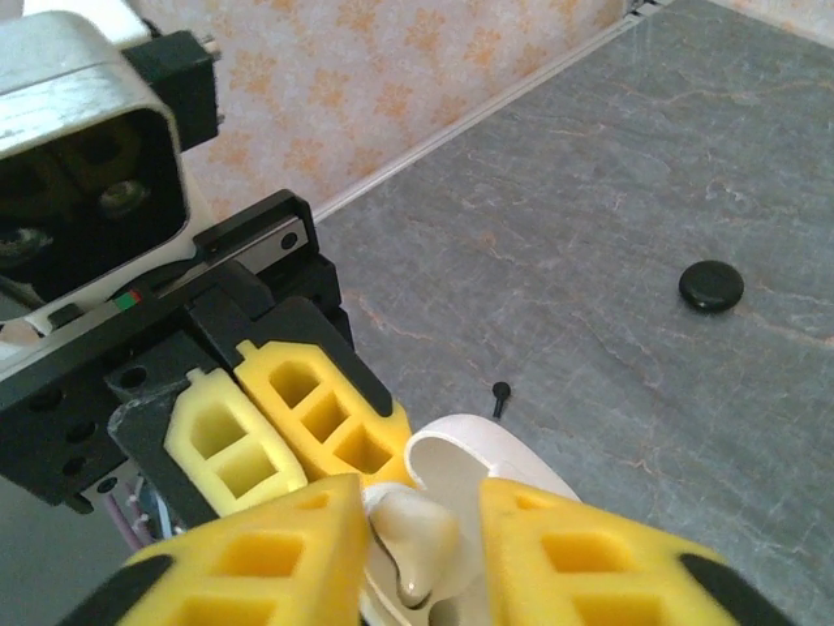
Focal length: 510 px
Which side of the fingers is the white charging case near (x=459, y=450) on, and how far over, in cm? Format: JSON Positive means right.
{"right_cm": 0.7}
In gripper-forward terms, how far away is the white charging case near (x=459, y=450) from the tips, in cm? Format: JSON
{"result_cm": 0.7}
